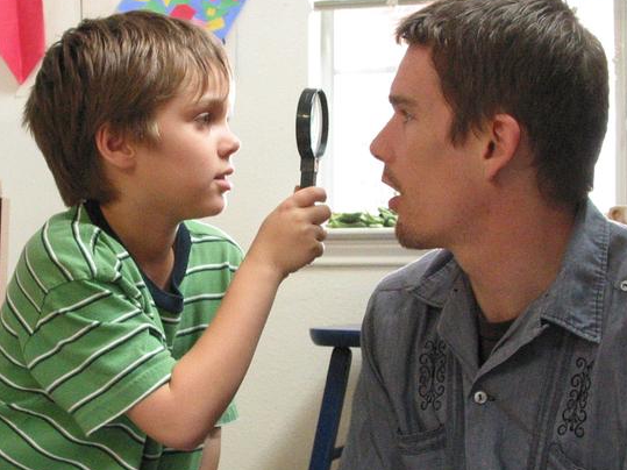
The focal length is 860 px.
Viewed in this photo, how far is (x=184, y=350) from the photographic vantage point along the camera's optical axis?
1.24 metres

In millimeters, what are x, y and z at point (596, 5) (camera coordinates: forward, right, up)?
(2301, 759, 617)

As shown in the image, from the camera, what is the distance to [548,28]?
0.99m

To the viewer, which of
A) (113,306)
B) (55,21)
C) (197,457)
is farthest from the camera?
(55,21)

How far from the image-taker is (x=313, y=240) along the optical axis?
3.55 feet

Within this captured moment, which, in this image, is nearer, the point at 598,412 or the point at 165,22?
the point at 598,412

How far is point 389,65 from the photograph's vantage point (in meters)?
2.42

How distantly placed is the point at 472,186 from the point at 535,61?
0.53ft

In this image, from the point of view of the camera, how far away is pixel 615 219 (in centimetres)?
201

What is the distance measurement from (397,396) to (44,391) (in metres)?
0.44

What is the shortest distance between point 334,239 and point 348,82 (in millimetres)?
530

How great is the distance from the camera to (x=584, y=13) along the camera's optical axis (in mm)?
2305

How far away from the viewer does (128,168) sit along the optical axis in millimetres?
1186

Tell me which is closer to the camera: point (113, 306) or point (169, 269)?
point (113, 306)

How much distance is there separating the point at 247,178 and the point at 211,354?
1.26 meters

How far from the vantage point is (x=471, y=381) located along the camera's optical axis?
0.96 metres

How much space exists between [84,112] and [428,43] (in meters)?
0.48

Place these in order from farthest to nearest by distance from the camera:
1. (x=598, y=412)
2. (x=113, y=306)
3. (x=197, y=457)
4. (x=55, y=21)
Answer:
1. (x=55, y=21)
2. (x=197, y=457)
3. (x=113, y=306)
4. (x=598, y=412)

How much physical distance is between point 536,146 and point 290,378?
51.8 inches

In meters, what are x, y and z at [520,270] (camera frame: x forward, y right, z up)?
(0.99, 0.24, -0.04)

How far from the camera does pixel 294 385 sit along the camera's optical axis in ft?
7.17

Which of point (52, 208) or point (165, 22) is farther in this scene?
point (52, 208)

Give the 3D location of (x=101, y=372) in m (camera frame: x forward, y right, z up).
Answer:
(1.01, -0.25, -0.16)
